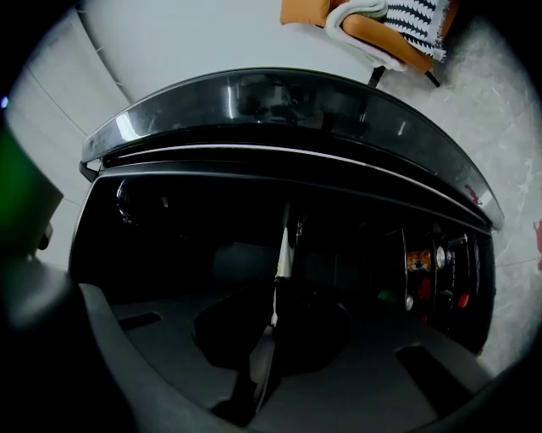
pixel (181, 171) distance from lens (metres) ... 0.092
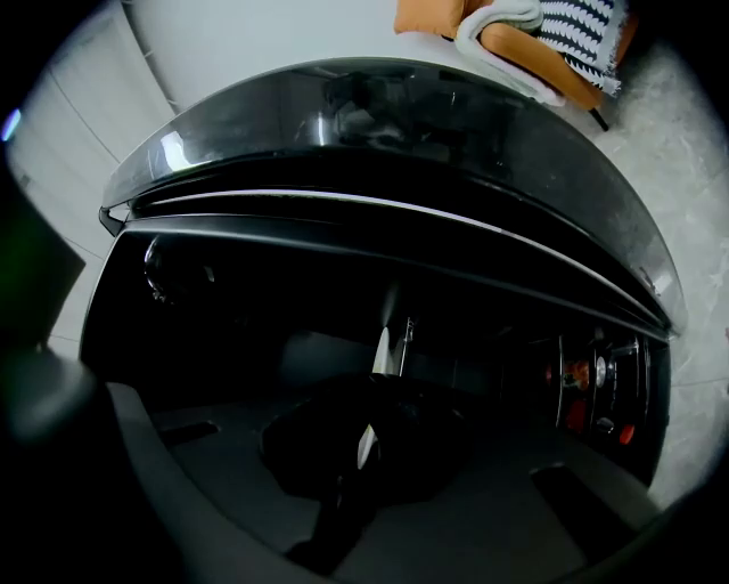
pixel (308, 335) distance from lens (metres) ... 0.339
